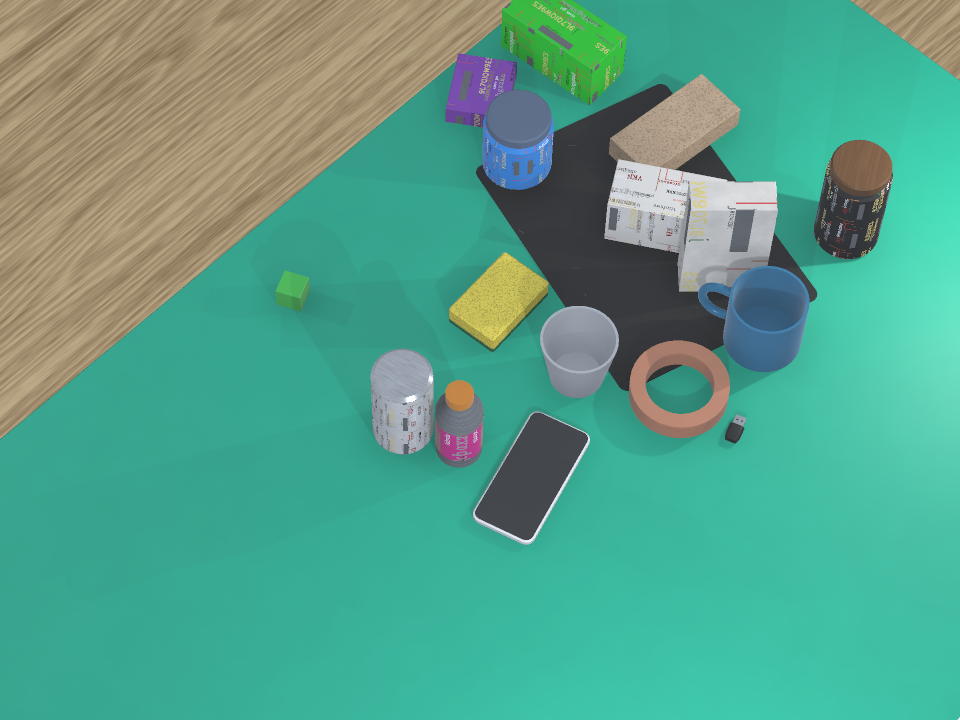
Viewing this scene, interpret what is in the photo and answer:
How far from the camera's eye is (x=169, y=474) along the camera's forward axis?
9.744ft

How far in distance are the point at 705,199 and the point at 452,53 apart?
1381mm

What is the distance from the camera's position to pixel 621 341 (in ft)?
10.037

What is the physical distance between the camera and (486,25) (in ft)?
14.111

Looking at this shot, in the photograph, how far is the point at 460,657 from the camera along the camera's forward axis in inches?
112.83

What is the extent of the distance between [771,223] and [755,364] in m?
0.163

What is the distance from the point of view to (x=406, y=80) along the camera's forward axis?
424.6cm

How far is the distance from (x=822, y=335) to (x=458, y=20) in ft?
4.590

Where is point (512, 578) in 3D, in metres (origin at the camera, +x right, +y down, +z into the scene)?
(0.034, 0.231, 2.912)

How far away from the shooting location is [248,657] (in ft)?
9.393

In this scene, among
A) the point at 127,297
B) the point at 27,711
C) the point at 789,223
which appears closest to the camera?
the point at 27,711

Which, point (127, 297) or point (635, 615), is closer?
point (635, 615)

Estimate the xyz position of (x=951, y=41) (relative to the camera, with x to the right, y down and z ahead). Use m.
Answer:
(0.736, -0.497, 4.296)

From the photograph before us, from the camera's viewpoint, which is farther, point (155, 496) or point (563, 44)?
point (563, 44)

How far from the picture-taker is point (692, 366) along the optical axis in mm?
3041

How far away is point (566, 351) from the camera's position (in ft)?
9.988

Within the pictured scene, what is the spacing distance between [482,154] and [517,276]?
0.171m
